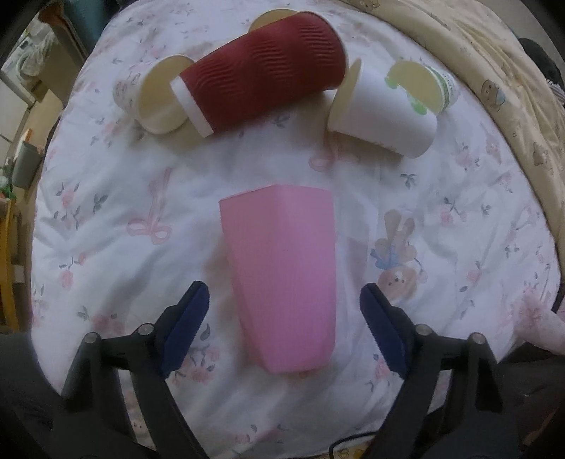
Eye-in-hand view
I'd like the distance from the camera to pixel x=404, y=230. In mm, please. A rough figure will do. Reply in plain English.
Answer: Around 162 mm.
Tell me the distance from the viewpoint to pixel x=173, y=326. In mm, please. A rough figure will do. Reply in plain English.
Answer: Looks like 70 mm.
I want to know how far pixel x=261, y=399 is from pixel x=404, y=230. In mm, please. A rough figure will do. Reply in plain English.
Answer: roughly 172 mm
